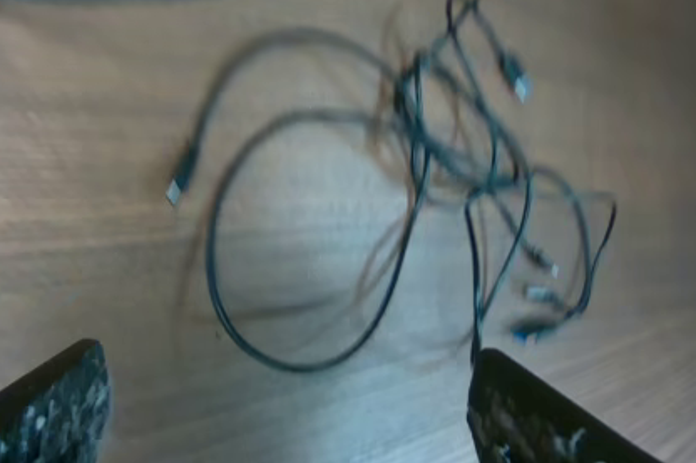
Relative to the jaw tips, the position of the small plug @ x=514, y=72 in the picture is higher.
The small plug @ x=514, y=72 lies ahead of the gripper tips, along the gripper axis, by 0.322m.
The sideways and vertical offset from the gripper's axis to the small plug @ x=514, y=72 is 0.159m right and 0.032m down.
